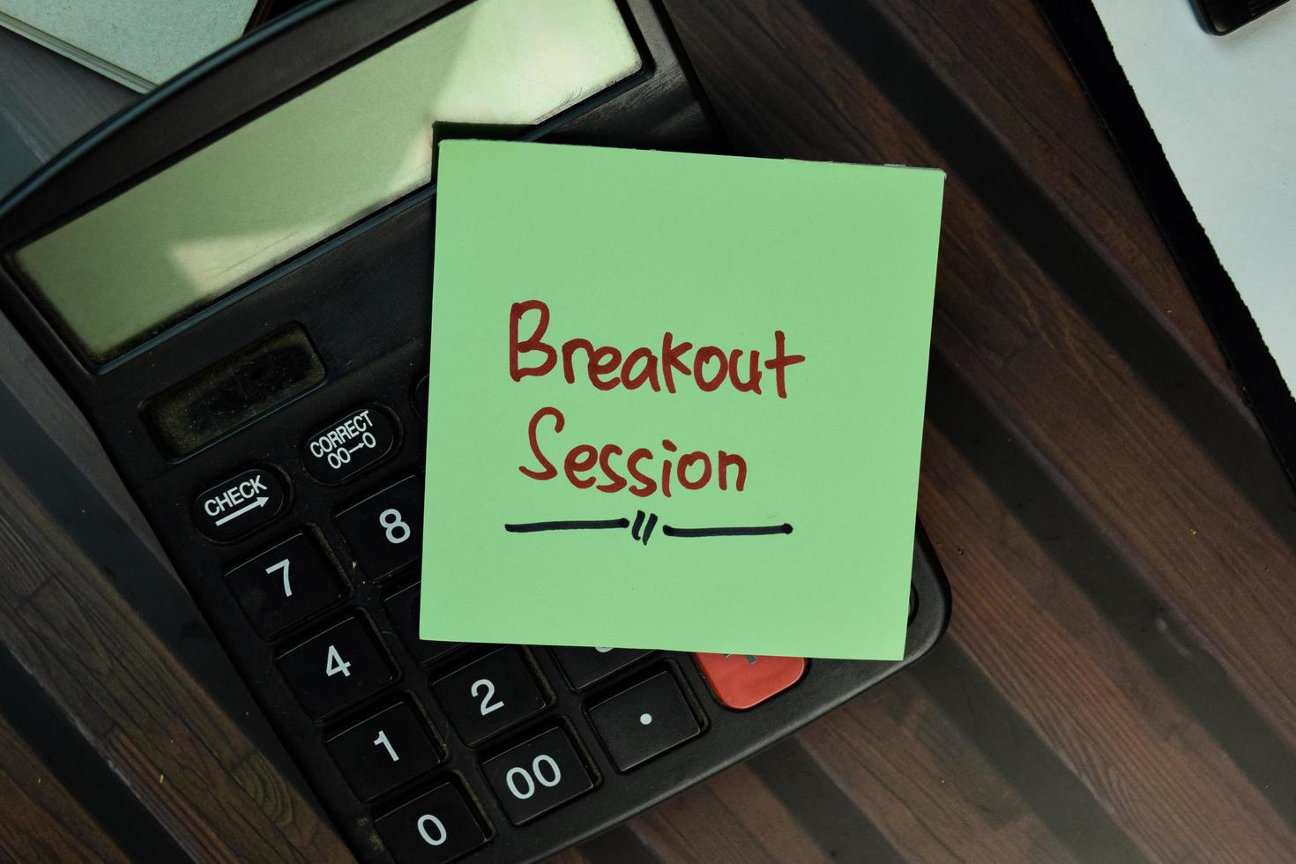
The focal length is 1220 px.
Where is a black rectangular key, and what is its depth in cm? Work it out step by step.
Location: (284, 584)
Edge pixels: (239, 604), (332, 565)
Apparent size = √((332 - 239)² + (604 - 565)²) = 101 px
Actual size ≈ 1.6 cm
Distance = focal length · actual size / apparent size = 1220 · 1.6 / 101 = 19.3 cm
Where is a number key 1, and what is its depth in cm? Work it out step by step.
Location: (383, 751)
Edge pixels: (338, 767), (428, 736)
Apparent size = √((428 - 338)² + (767 - 736)²) = 95 px
Actual size ≈ 1.5 cm
Distance = focal length · actual size / apparent size = 1220 · 1.5 / 95 = 19.3 cm
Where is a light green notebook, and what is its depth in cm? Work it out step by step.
Location: (677, 398)
Edge pixels: (510, 639), (840, 165)
Apparent size = √((840 - 510)² + (639 - 165)²) = 578 px
Actual size ≈ 9.0 cm
Distance = focal length · actual size / apparent size = 1220 · 9.0 / 578 = 19.0 cm
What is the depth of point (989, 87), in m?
0.212
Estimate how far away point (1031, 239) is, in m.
0.214
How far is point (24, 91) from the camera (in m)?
0.213
